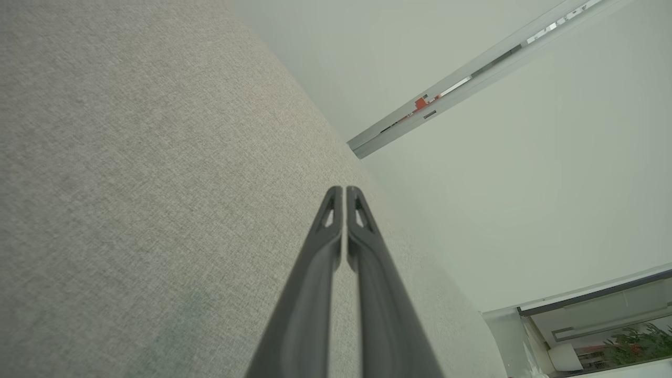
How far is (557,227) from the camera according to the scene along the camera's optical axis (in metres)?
0.826

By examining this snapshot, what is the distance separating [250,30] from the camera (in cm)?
36.3

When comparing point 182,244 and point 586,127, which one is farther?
point 586,127

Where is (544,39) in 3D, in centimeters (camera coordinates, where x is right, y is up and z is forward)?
(46.7, 31.8, 55.4)

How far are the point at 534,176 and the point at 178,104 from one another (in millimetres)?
889

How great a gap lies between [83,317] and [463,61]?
0.739 metres

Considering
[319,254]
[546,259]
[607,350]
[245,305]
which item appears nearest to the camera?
[319,254]

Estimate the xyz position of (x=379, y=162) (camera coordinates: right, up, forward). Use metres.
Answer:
(0.136, 0.058, 0.800)

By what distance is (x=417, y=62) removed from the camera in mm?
626

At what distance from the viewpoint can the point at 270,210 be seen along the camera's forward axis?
0.215m

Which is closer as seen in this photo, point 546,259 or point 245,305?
point 245,305

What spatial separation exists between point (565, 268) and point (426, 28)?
995 millimetres

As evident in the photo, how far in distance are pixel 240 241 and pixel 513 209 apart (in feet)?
2.943

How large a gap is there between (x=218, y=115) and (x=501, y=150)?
0.752 m

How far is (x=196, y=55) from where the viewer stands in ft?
0.776

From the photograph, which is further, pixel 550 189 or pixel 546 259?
pixel 546 259

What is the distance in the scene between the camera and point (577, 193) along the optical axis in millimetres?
747

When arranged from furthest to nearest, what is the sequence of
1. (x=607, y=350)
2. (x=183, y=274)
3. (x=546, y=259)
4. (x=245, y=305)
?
(x=607, y=350)
(x=546, y=259)
(x=245, y=305)
(x=183, y=274)

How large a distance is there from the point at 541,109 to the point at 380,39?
442mm

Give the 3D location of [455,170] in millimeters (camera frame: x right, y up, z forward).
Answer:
(358, 31, 770)

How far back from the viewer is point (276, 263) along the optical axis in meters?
0.197

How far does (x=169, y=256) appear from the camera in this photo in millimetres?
144

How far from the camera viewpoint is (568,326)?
3684 mm
